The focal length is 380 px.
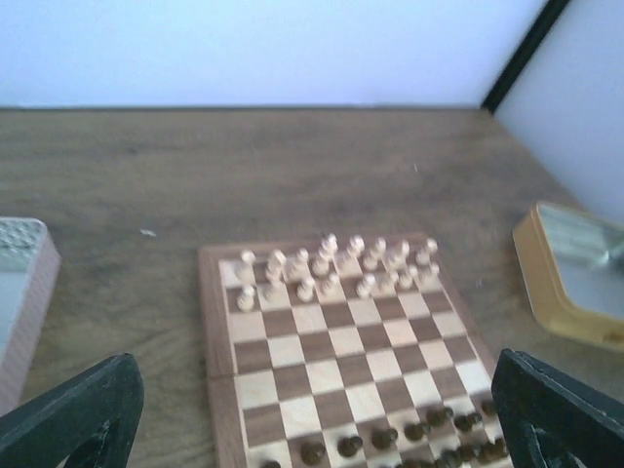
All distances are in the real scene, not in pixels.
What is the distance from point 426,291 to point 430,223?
0.483 ft

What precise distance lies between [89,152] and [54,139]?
0.160 ft

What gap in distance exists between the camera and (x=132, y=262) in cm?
40.2

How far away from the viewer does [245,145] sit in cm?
57.0

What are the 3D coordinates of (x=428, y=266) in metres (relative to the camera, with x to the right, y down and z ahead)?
(0.138, 0.036, 0.467)

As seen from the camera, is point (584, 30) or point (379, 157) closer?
point (379, 157)

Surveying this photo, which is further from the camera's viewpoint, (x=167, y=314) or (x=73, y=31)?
(x=73, y=31)

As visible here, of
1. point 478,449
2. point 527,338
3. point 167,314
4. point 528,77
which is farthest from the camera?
point 528,77

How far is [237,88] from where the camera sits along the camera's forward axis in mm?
634

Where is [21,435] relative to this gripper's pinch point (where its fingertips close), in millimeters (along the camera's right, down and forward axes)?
(-46, -4, -36)

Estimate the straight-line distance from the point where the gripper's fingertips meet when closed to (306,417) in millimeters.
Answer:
255

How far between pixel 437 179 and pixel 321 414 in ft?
1.443

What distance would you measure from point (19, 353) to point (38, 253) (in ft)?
0.280

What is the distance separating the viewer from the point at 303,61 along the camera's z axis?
2.109ft

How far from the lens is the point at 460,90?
0.837m

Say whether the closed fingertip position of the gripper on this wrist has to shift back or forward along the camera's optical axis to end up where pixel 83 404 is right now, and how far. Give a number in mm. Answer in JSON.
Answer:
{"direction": "back", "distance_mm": 23}

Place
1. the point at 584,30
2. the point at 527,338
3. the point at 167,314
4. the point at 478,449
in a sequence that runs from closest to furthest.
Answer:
the point at 478,449
the point at 167,314
the point at 527,338
the point at 584,30

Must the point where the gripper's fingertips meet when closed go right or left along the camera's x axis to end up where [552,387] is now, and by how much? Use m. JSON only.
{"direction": "right", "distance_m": 0.044}

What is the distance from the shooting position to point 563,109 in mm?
753

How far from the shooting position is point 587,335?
0.472 m

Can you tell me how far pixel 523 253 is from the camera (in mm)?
546

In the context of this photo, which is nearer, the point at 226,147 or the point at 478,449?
the point at 478,449

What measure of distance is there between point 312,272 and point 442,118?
0.521 metres

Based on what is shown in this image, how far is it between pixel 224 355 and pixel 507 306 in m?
0.361

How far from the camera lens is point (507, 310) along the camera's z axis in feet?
1.590

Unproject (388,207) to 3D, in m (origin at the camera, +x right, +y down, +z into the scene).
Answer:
(0.106, -0.044, 0.558)

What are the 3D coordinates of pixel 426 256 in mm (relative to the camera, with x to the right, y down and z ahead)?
(133, 24, 460)
